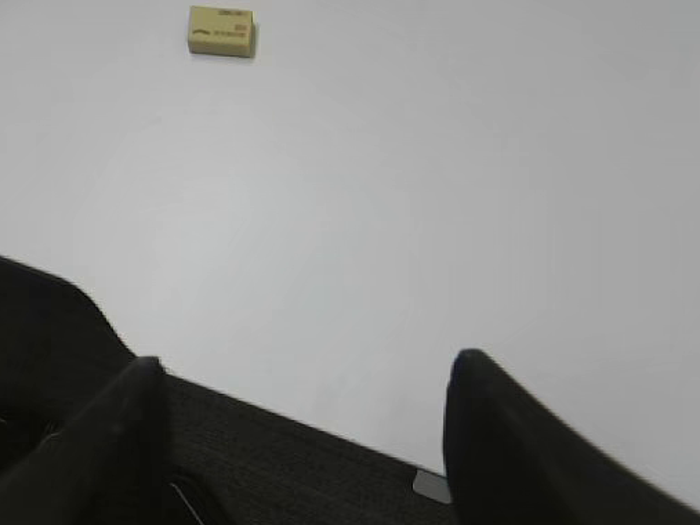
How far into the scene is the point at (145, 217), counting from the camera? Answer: 32 centimeters.
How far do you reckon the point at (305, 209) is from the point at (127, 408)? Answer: 24 centimeters.
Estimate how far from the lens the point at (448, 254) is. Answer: 33 centimeters.
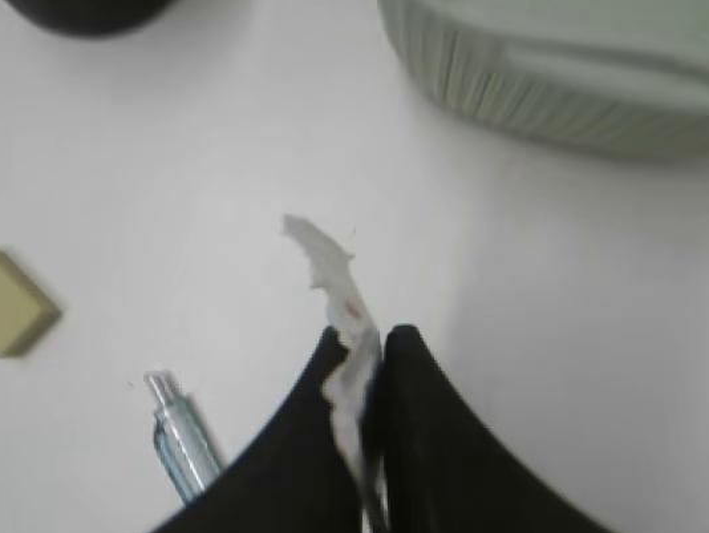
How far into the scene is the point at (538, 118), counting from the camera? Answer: 19 centimeters.
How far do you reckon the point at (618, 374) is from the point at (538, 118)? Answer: 9 centimeters.
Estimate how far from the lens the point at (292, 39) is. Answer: 23 centimeters.
